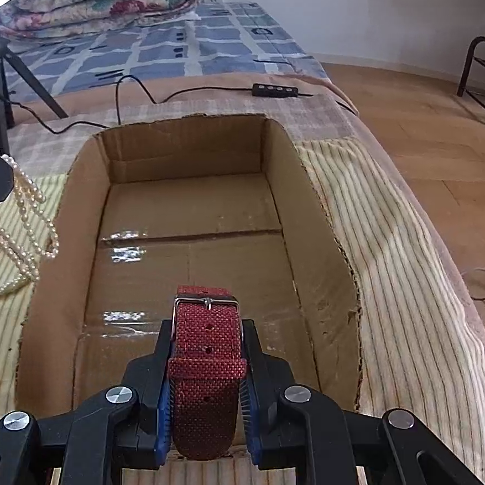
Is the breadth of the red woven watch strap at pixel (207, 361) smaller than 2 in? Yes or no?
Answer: yes
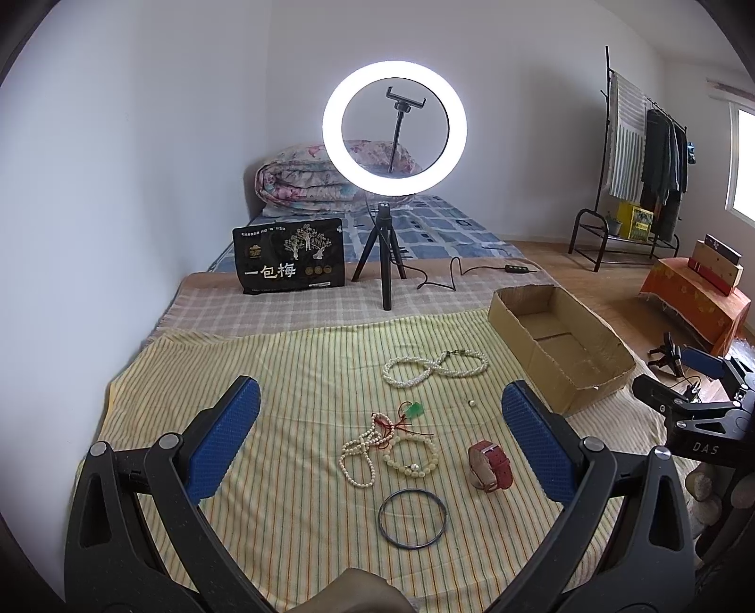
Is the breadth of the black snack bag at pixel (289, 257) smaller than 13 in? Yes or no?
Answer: yes
